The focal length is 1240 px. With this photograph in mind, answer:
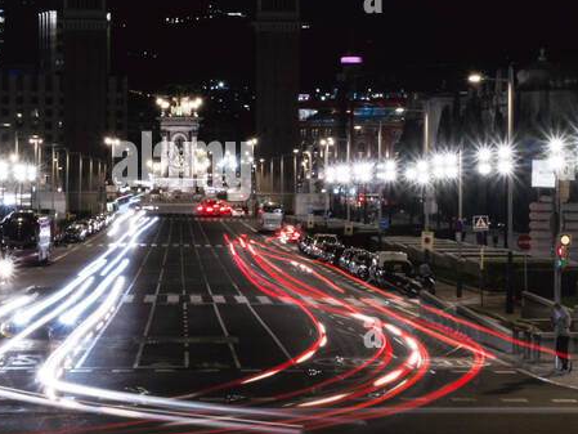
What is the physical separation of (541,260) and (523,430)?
101 feet

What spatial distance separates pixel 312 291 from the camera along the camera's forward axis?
49.1 metres

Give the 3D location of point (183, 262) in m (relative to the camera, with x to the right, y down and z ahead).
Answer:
(-5.61, 2.39, 65.62)

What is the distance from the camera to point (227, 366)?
27.5 meters

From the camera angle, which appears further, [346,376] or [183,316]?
[183,316]

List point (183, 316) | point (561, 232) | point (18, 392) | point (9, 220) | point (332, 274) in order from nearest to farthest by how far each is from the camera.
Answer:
point (18, 392)
point (561, 232)
point (183, 316)
point (332, 274)
point (9, 220)

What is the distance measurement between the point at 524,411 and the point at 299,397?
13.3 ft

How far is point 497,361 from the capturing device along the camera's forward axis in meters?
29.6

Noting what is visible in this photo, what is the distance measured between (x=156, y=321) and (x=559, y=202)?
12121 mm

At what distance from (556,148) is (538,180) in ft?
48.2

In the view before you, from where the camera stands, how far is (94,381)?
80.7 feet

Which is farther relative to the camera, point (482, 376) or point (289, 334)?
point (289, 334)

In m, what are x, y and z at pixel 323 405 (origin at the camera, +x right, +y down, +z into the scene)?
(0.61, 3.35, 22.25)

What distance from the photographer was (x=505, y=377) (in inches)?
1049

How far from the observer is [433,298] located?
4686 centimetres

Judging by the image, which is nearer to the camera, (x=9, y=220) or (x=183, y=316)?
(x=183, y=316)

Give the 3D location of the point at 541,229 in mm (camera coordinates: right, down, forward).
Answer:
(6327, 330, 32042)

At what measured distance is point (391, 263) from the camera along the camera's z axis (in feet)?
170

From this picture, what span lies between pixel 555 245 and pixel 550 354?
2.76m

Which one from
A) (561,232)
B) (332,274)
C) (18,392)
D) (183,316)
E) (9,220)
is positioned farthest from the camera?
(9,220)

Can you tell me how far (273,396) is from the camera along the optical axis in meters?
23.3

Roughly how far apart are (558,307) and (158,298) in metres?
19.5

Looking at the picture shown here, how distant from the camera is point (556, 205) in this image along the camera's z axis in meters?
34.6
